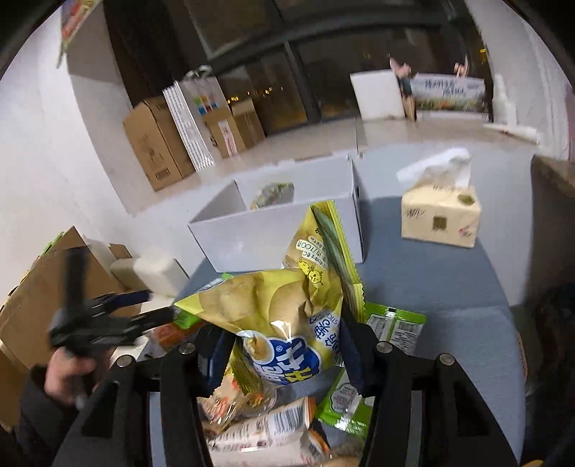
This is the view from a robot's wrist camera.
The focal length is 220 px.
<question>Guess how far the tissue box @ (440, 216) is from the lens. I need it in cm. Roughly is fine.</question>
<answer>About 27 centimeters.</answer>
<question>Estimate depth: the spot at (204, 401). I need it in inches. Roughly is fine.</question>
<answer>About 7 inches.</answer>
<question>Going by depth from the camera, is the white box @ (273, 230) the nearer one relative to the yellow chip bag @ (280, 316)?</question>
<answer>No.</answer>
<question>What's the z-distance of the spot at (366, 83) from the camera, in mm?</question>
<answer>About 551 millimeters.</answer>
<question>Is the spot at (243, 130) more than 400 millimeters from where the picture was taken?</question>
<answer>Yes.</answer>
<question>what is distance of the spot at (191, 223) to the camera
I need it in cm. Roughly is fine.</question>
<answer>About 36 centimeters.</answer>
